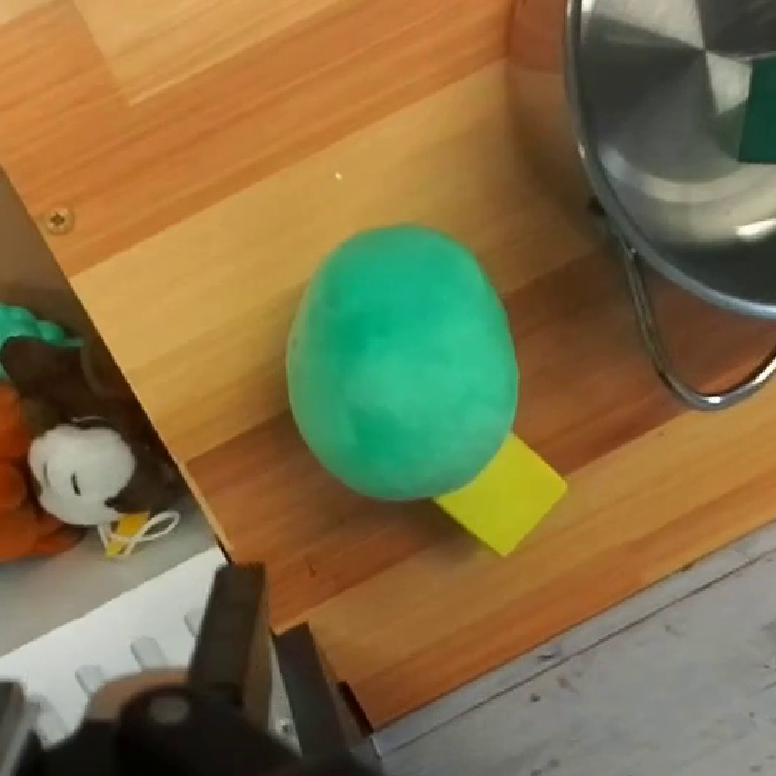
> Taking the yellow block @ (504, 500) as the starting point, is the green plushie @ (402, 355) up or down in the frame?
up
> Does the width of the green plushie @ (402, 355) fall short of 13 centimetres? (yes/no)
yes
